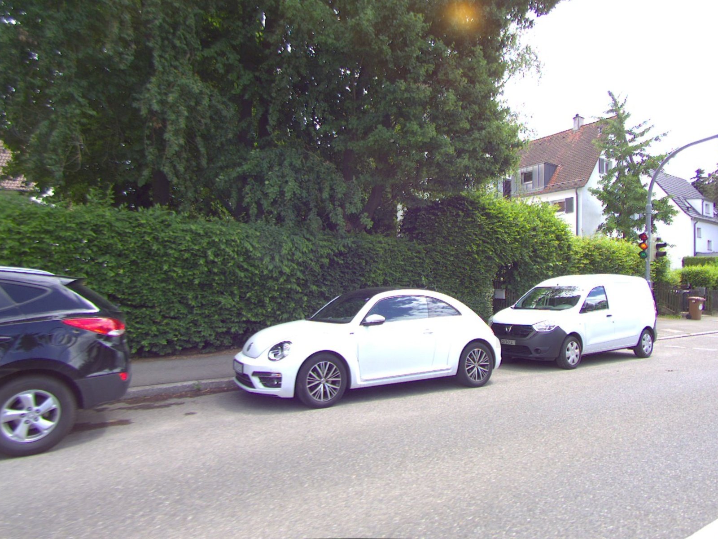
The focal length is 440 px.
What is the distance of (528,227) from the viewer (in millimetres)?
13283

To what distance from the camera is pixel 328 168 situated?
32.4 feet

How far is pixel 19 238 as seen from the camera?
683 cm

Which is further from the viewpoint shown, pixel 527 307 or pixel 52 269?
pixel 527 307

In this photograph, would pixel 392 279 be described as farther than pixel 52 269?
Yes

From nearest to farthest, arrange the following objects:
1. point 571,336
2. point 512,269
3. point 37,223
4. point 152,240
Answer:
point 37,223
point 152,240
point 571,336
point 512,269

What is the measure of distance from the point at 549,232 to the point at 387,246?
20.0 feet

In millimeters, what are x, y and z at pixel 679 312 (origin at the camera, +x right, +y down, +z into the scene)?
(13694, 1771, 18867)

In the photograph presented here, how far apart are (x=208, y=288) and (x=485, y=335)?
16.8 ft

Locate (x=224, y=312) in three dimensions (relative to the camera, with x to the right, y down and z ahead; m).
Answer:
(-2.61, 0.80, 8.55)

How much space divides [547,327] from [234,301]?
5.98 metres

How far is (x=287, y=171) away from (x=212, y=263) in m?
2.61

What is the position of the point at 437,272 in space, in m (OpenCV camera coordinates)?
(2.08, 0.09, 11.73)

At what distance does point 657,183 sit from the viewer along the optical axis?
3959 centimetres

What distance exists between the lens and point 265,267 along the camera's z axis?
895cm

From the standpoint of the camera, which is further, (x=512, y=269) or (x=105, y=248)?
(x=512, y=269)

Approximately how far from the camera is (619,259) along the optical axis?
16.2 m

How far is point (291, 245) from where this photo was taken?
9.19m

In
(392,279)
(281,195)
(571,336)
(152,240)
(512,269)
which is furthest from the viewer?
(512,269)

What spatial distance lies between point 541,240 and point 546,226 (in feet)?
1.59

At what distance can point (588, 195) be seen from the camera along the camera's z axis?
27.1m

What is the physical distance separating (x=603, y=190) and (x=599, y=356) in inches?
766

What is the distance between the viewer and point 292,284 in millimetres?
9182
